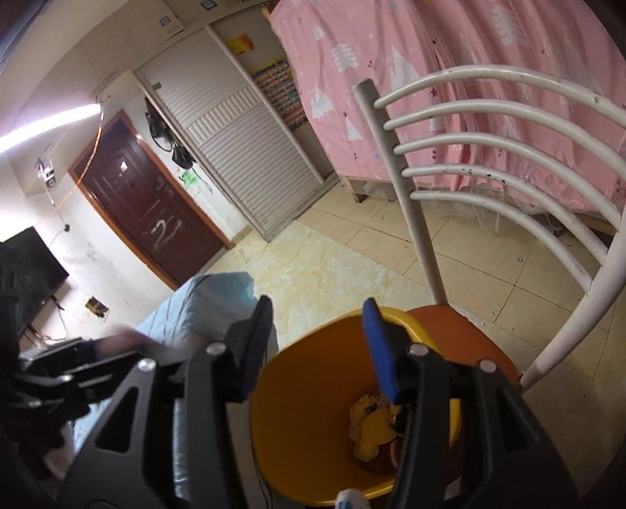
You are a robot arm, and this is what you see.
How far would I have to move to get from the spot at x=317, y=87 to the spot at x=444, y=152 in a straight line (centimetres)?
roughly 84.1 cm
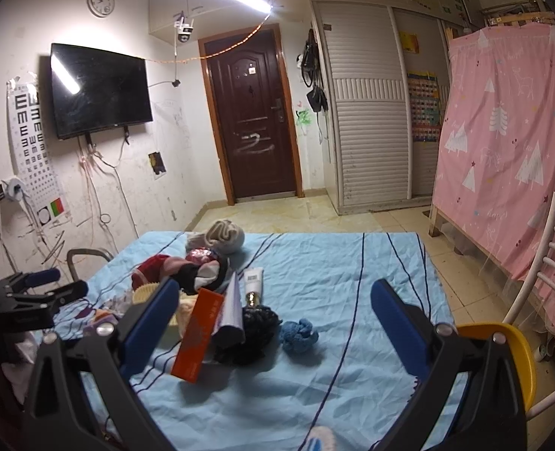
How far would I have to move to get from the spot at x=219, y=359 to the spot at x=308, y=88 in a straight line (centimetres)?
roughly 253.8 cm
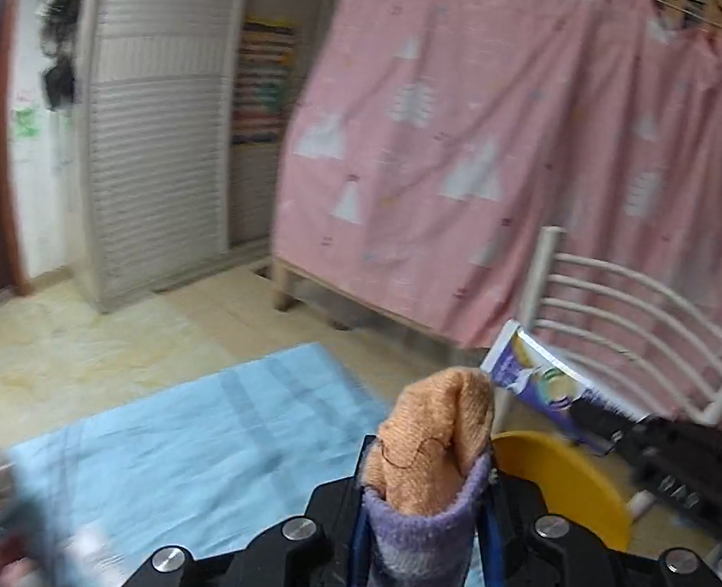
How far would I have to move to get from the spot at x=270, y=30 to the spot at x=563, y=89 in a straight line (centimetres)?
roughly 158.3 cm
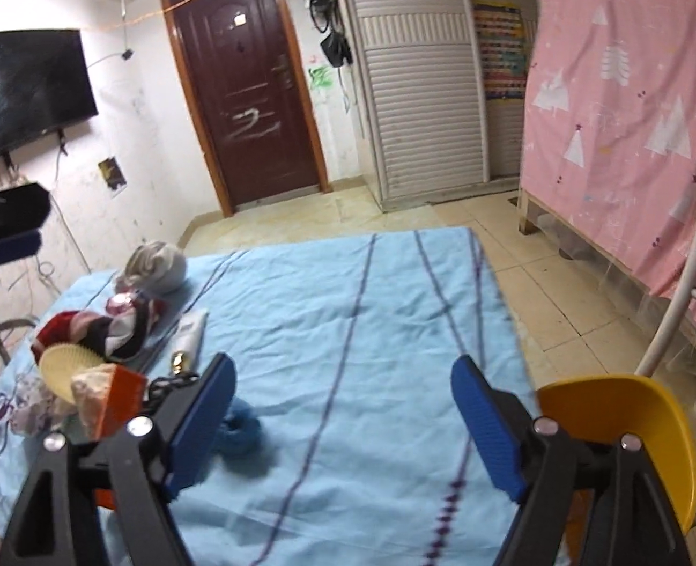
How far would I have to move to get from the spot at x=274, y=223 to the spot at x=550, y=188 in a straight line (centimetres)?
roughly 177.1 cm
